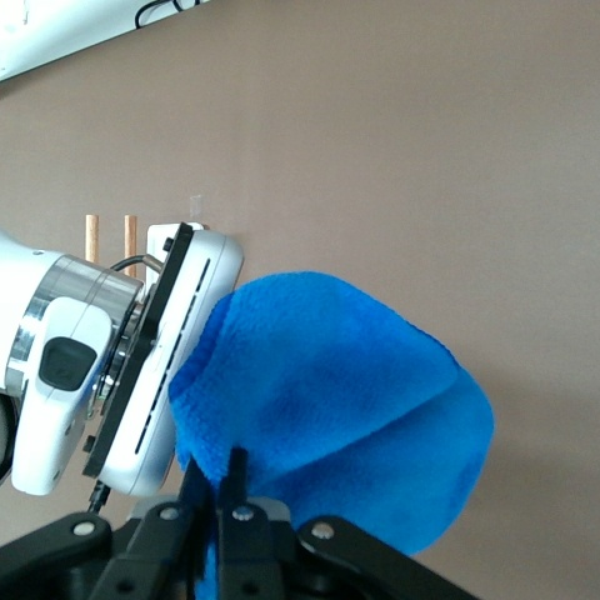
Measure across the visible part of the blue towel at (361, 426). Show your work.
Actual size ≈ 10.4 cm
Opposite edges: (199, 341), (473, 484)
Size in pixels = √((473 - 199)² + (484 - 341)²) = 309 px
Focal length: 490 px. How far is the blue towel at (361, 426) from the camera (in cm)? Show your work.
Depth = focal length · actual size / size in pixels = 490 · 10.4 / 309 = 16.5 cm
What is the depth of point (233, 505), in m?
0.123
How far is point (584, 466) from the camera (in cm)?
41.1
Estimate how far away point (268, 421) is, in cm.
14.7
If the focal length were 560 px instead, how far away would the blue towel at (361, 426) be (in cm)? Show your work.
Depth = focal length · actual size / size in pixels = 560 · 10.4 / 309 = 18.8 cm
